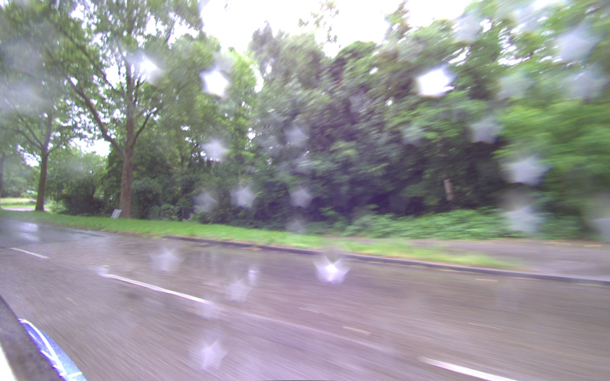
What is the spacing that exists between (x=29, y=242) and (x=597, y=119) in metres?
17.0

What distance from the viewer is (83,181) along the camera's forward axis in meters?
35.8

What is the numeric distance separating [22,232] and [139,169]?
19.3 m

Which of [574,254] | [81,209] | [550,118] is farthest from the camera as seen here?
[81,209]

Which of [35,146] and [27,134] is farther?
[35,146]

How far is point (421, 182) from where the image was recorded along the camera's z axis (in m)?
13.5

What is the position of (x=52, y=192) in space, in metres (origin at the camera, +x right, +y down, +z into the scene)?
(-30.53, 0.39, 39.08)

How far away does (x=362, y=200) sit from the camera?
15.9m

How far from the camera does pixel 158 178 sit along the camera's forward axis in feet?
103

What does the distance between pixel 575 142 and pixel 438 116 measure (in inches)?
161

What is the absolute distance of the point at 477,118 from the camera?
1196cm

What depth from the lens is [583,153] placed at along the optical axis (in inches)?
325

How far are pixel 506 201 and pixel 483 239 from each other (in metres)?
5.63

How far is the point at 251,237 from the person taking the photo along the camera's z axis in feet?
30.5

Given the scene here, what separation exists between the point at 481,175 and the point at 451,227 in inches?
224

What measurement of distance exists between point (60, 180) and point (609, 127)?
42.5m

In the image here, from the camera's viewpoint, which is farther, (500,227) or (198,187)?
(198,187)

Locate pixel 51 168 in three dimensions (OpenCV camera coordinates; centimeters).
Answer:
(-2656, -223, 3385)

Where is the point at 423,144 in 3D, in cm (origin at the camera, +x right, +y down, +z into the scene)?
(573, -202, 1470)

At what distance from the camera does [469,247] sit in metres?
7.60

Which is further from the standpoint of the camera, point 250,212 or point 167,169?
point 167,169

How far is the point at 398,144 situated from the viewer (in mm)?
13682

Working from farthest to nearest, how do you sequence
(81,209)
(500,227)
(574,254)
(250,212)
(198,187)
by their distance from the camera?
(81,209) → (198,187) → (250,212) → (500,227) → (574,254)
